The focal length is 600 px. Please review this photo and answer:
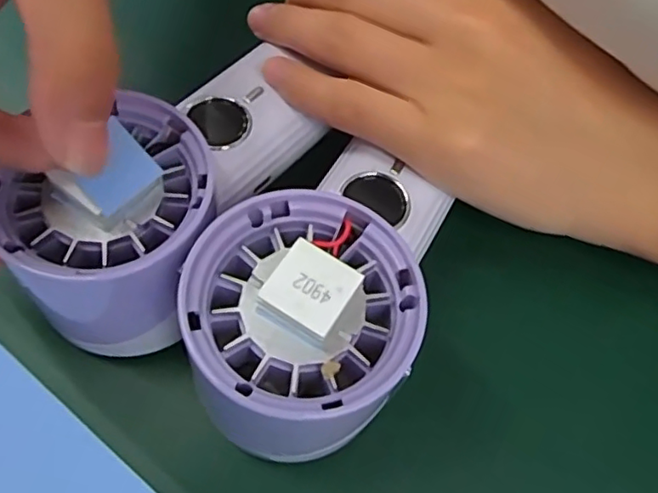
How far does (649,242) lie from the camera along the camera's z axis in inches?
7.72

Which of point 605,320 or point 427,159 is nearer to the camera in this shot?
point 427,159

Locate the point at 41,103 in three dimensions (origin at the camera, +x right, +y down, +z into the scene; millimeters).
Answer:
(-67, -33, 140)

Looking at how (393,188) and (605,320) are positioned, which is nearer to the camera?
(393,188)

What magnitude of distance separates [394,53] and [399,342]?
0.294 ft

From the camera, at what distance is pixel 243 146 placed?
0.20 m

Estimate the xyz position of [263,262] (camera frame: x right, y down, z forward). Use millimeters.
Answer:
(-18, 4, 165)

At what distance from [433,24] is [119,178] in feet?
0.34

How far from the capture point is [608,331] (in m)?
0.25

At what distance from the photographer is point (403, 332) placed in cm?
15.7

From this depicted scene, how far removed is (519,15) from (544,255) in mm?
121

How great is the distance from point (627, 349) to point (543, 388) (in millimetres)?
38

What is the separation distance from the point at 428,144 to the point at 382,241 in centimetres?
3.7

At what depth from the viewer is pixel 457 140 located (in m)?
0.18

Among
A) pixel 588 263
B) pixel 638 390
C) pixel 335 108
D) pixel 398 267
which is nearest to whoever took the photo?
pixel 398 267

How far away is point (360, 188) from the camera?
19.1 cm

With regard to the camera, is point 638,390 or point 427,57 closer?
point 427,57

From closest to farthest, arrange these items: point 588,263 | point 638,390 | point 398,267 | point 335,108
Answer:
point 398,267
point 335,108
point 638,390
point 588,263

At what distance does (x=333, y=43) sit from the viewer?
19.5 centimetres

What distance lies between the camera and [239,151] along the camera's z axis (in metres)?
0.20

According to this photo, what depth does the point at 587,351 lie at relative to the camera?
25.0 cm

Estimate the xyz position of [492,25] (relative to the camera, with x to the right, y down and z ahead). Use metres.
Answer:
(0.048, -0.064, 0.176)

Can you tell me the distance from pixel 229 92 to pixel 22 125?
0.08 m
